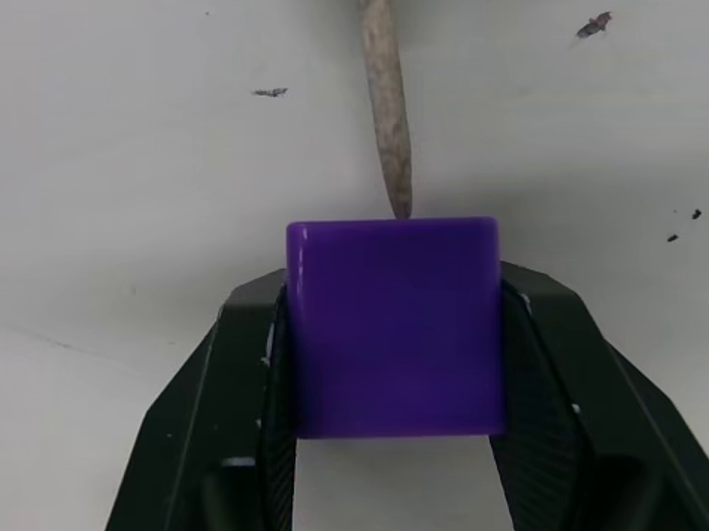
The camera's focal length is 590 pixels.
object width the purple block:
2.7 cm.
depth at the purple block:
7.7 cm.
